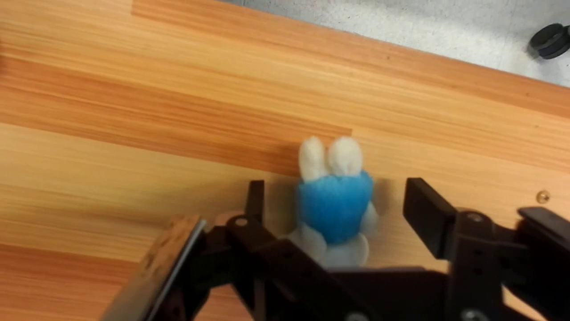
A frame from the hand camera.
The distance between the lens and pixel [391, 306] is 8.2 cm.
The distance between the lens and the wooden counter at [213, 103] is 18.3 cm.
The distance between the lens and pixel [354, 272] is 9.6 cm.
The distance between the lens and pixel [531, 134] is 20.4 cm.
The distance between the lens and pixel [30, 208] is 18.3 cm.
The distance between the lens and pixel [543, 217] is 11.8 cm.
